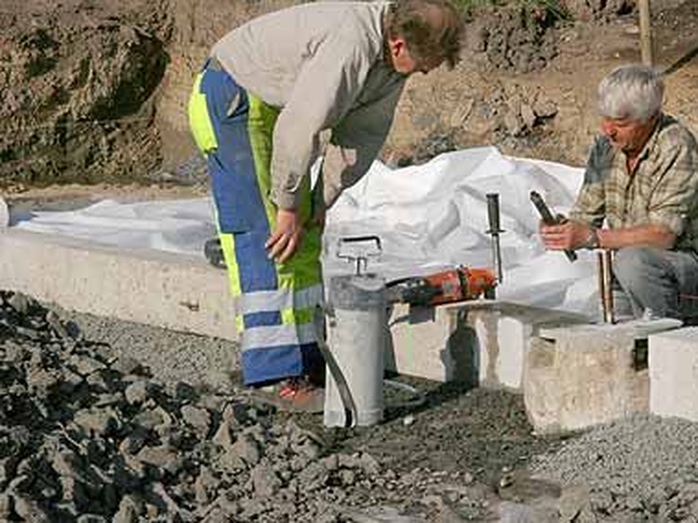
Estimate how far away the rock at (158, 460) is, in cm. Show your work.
Edges: (143, 448), (182, 467)
Actual size parallel to the image plane: about 14.2 cm
Apparent size = sqrt((182 - 143)^2 + (467 - 448)^2) = 43 px
Focal length: about 2330 px
Depth = focal length * actual size / apparent size = 2330 * 14.2 / 43 = 769.4 cm
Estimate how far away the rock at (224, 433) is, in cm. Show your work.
Edges: (224, 420), (224, 449)
Actual size parallel to the image plane: about 9.7 cm
Apparent size = 449 - 420 = 29 px
Depth = focal length * actual size / apparent size = 2330 * 9.7 / 29 = 779.3 cm
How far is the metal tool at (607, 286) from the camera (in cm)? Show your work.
Edges: (604, 249), (608, 323)
Actual size parallel to the image plane: about 26.2 cm
Apparent size = sqrt((608 - 604)^2 + (323 - 249)^2) = 74 px
Depth = focal length * actual size / apparent size = 2330 * 26.2 / 74 = 824.9 cm
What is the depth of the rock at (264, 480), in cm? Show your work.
Edges: (264, 463), (264, 497)
Actual size parallel to the image plane: about 10.6 cm
Apparent size = 497 - 463 = 34 px
Depth = focal length * actual size / apparent size = 2330 * 10.6 / 34 = 726.4 cm
